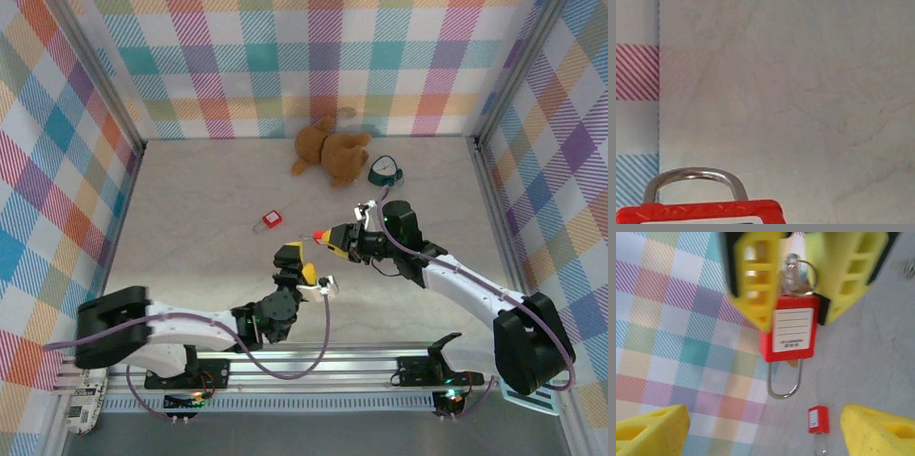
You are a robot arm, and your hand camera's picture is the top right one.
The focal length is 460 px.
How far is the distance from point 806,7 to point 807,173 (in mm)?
126

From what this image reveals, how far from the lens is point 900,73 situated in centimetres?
28.3

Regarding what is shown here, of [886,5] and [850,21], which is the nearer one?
[886,5]

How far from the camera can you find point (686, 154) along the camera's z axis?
587 mm

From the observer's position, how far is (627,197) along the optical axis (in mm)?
715

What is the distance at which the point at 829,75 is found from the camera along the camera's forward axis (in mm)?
340

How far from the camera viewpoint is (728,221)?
0.317ft

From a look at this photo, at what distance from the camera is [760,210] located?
0.10 meters

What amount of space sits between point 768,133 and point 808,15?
105mm

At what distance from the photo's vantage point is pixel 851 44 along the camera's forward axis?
32.1cm

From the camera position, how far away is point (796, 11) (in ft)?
1.24

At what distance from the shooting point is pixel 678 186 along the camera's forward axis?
61.5 cm

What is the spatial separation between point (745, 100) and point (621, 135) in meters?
0.34

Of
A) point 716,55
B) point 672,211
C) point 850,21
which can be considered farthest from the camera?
point 716,55

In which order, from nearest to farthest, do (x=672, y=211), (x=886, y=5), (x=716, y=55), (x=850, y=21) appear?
(x=672, y=211)
(x=886, y=5)
(x=850, y=21)
(x=716, y=55)

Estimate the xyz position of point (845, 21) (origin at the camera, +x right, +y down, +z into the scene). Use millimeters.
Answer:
(52, -59, 327)

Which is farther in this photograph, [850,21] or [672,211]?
[850,21]

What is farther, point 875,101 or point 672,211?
point 875,101

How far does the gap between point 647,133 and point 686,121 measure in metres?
0.17

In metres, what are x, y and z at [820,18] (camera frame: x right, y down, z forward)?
(0.038, -0.067, 0.352)

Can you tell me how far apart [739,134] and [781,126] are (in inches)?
3.05

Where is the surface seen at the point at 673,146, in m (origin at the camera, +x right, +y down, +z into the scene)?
(-0.129, 0.049, 0.635)

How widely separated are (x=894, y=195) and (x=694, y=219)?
0.687ft
